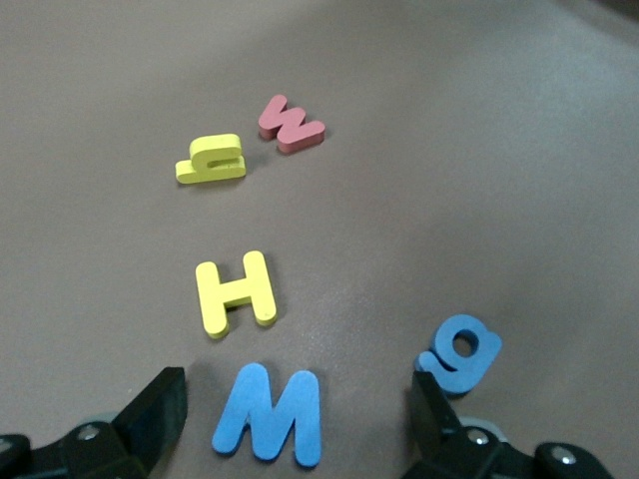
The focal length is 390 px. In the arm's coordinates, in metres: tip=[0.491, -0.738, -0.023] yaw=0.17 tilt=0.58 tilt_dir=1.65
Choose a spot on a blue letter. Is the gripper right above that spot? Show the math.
Blue letter: pixel (250, 406)
Spot straight below the gripper: (298, 390)
Offset right in the picture ≈ -0.017 m
Offset up in the picture ≈ -0.008 m
Picture right, in the arm's axes = (cos(yaw), sin(yaw)) = (cos(0.17), sin(0.17)) = (0.986, 0.169)
Picture up, in the arm's axes = (-sin(yaw), cos(yaw)) = (-0.169, 0.986)
Move = offset right × picture right + offset up × picture up = -0.017 × (0.986, 0.169) + (-0.008) × (-0.169, 0.986) = (-0.015, -0.011) m
Goal = tip + move = (0.491, -0.738) + (-0.015, -0.011) = (0.476, -0.749) m
Length of the move = √((-0.015)² + (-0.011)²) = 0.019 m
Lined up (within 0.02 m)? 0.019 < 0.02, so yes
